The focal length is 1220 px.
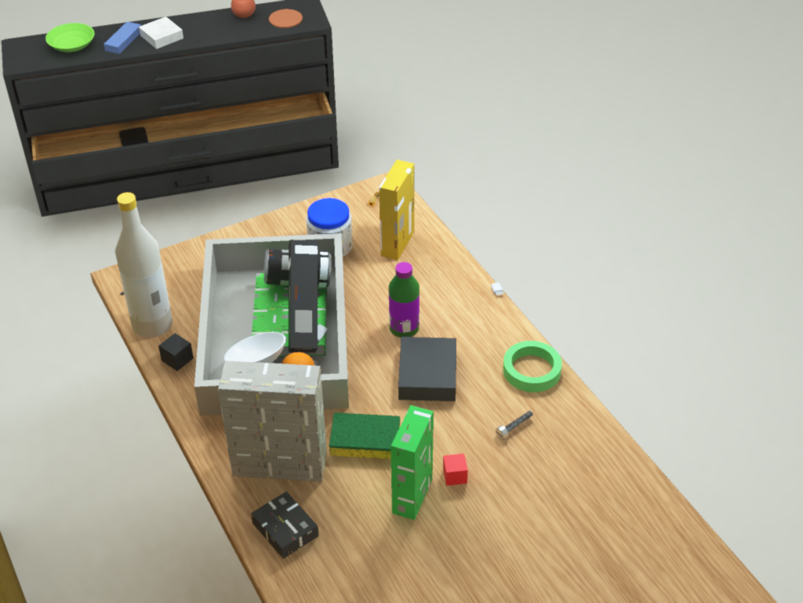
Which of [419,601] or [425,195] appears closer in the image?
[419,601]

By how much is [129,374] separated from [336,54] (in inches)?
59.68

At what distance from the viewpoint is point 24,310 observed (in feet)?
10.542

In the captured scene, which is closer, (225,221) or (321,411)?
(321,411)

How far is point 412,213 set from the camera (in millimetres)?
2424

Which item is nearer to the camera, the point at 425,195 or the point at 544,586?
the point at 544,586

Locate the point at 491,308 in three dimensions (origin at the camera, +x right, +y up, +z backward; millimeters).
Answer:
(170, -13, -2314)

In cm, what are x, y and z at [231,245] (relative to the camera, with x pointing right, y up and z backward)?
(-32.5, 10.7, -234.3)

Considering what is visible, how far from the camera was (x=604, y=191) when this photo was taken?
3.554 meters

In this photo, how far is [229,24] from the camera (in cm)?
333.1

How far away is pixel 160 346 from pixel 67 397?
0.905m

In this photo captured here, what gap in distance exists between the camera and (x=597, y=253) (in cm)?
336.0

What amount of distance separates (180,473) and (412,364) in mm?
893

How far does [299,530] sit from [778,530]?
4.175 ft

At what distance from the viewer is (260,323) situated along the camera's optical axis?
7.369 ft

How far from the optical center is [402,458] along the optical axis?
1.866 metres

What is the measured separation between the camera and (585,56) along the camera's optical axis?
4070 mm
